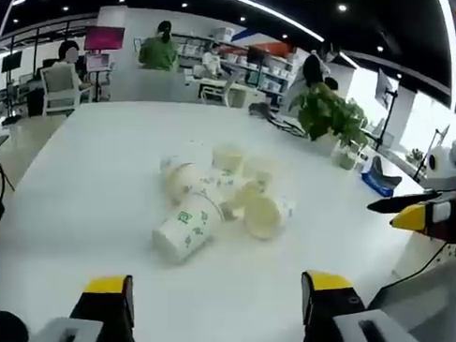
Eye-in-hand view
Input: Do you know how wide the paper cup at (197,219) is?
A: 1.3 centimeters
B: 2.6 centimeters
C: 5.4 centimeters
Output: C
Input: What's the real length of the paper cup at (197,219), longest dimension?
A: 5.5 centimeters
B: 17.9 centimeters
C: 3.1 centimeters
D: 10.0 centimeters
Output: D
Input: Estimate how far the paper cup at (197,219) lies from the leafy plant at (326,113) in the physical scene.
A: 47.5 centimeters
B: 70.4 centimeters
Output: B
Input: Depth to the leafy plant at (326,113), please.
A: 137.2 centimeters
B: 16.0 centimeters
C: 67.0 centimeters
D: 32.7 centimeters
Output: C
